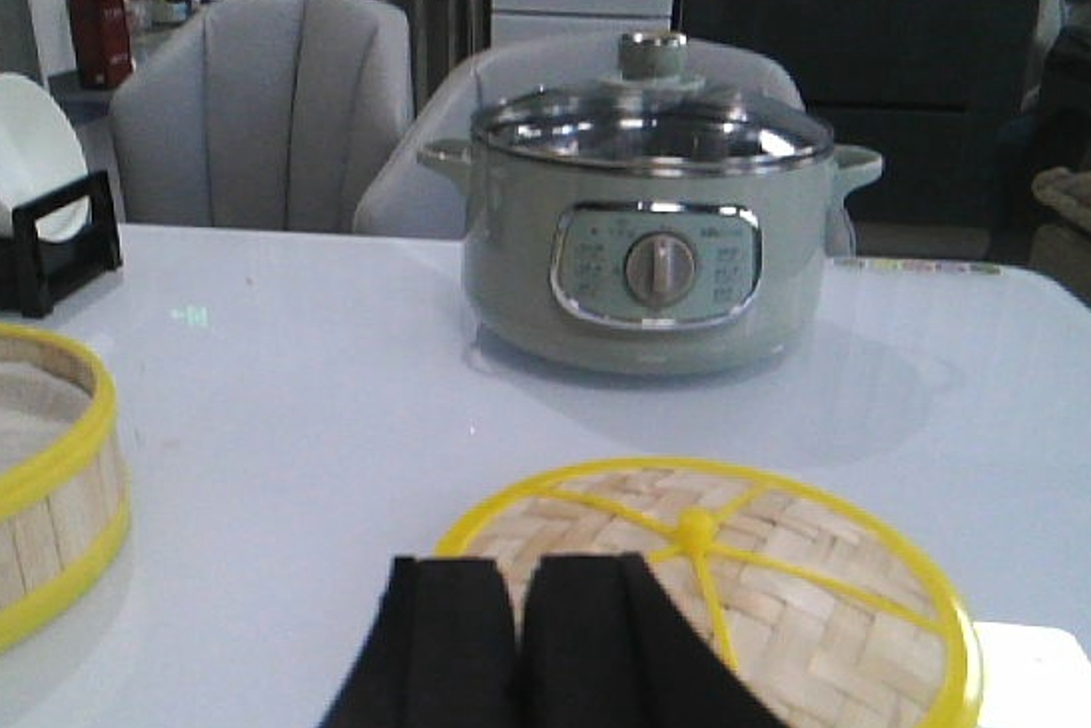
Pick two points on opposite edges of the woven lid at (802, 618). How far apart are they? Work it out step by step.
Actual size ≈ 20.9 cm
Endpoints: (523, 481), (978, 705)
Size in pixels = √((978 − 523)² + (705 − 481)²) = 507 px
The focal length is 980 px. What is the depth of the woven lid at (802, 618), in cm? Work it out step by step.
Depth = focal length × actual size / size in pixels = 980 × 20.9 / 507 = 40.4 cm
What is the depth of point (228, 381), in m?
0.62
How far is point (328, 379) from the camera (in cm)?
62.0
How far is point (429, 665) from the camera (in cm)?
9.2
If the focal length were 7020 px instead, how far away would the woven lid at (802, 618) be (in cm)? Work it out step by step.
Depth = focal length × actual size / size in pixels = 7020 × 20.9 / 507 = 289.4 cm
